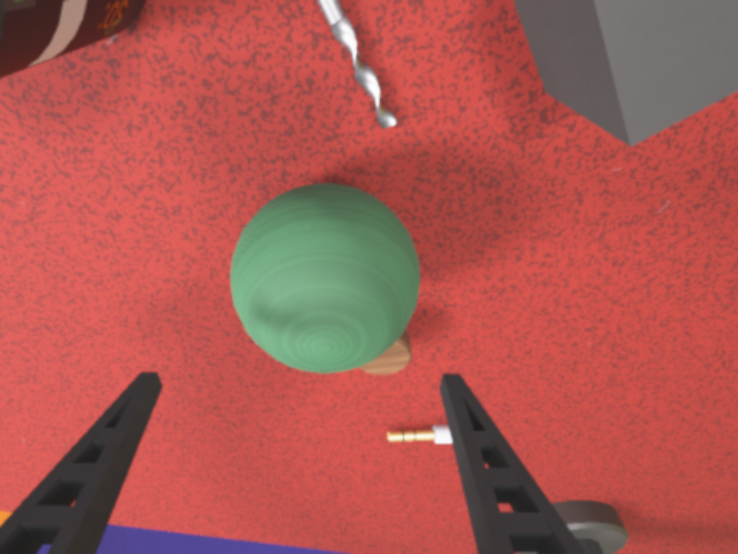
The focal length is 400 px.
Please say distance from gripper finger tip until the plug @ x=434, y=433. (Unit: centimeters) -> 18.6
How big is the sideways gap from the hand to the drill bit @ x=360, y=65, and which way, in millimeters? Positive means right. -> 16
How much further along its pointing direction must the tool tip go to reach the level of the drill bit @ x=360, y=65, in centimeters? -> 7.4
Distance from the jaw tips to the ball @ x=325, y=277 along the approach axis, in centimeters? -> 2.2
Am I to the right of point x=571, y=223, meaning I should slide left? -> No
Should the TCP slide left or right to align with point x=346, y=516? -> right
